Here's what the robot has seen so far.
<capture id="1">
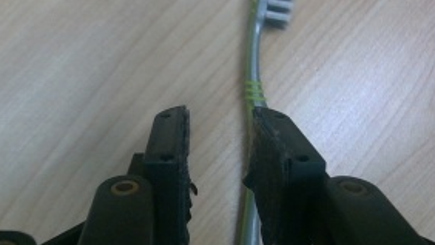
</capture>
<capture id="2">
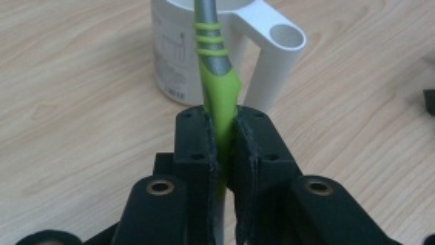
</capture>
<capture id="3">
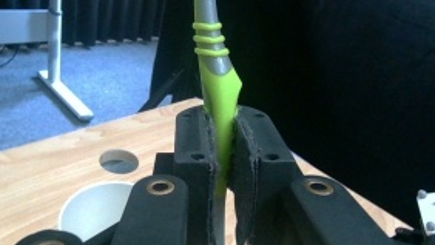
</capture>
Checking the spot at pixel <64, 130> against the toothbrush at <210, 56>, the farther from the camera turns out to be the spot at pixel <64, 130>.
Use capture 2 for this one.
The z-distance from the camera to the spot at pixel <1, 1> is 31.6cm.
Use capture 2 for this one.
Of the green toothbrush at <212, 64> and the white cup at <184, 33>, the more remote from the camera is the white cup.
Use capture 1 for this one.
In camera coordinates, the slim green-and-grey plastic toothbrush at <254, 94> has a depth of 15.7cm.
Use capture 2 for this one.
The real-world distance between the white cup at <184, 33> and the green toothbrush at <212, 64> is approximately 12.4cm.
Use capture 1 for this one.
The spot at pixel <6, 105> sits 15.0cm from the camera.
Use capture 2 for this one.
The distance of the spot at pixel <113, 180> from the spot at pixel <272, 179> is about 17.7cm.
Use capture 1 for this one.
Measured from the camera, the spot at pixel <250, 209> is 15.7cm away.
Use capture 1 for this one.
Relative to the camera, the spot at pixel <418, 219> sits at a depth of 16.8cm.
